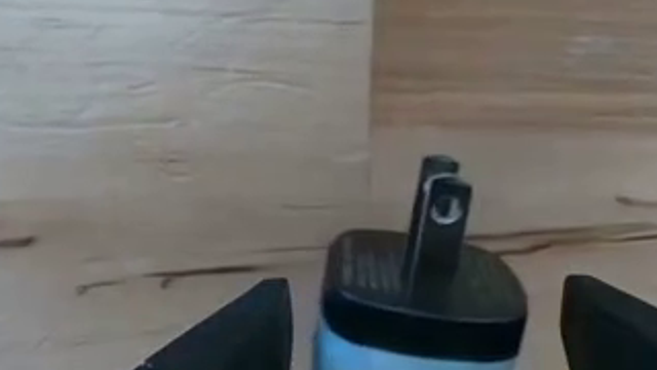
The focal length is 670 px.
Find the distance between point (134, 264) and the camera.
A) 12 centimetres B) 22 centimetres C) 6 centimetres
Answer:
A)
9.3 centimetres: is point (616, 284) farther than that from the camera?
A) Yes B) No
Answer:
A)
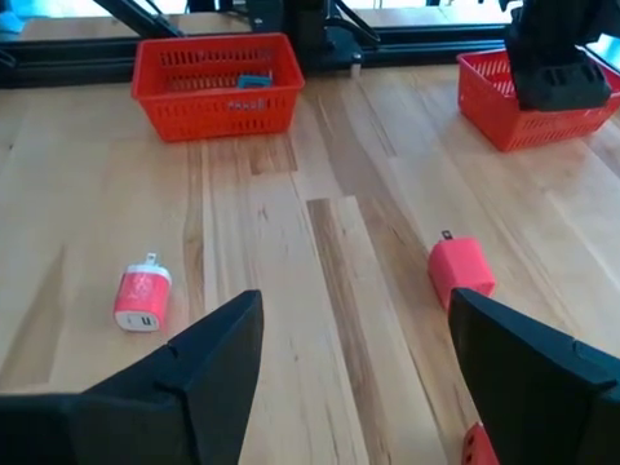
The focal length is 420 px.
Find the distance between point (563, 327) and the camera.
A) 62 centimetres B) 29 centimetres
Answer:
B)
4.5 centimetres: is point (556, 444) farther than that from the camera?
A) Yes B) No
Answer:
A)
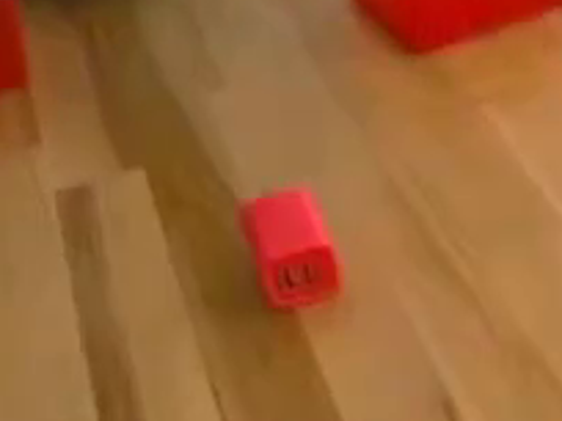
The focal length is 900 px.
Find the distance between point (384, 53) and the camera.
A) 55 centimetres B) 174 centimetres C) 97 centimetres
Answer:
A)
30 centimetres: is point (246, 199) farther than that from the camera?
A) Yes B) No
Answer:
A)
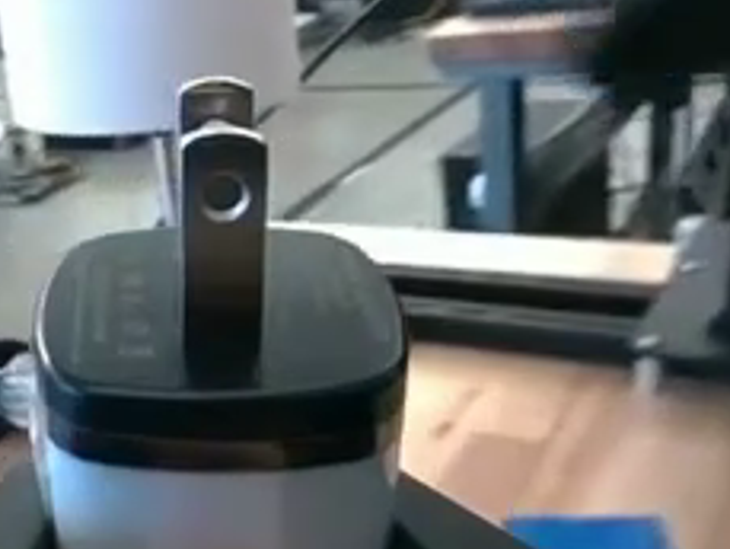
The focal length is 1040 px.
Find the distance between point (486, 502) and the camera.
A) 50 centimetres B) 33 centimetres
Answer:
A)
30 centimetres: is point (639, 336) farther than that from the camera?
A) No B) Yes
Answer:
B)
